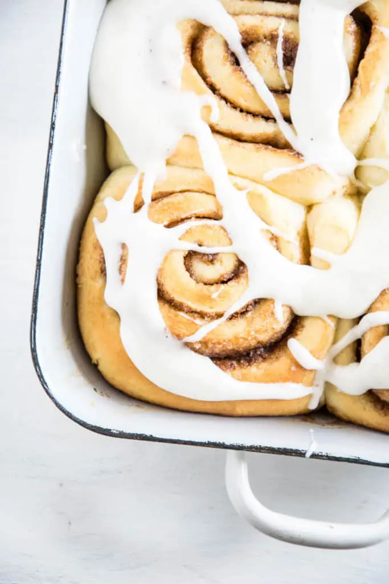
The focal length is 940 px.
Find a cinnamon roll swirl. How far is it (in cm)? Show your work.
Location: (213, 290)
Endpoints: (80, 287), (334, 320)
Span in the image = √((334 − 80)² + (320 − 287)²) = 256 px
Actual span ≈ 9.5 cm
Depth = focal length × actual span / span in the image = 940 × 9.5 / 256 = 34.9 cm
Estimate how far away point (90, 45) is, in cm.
35.7
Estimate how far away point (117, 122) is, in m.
0.35
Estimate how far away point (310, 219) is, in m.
0.36
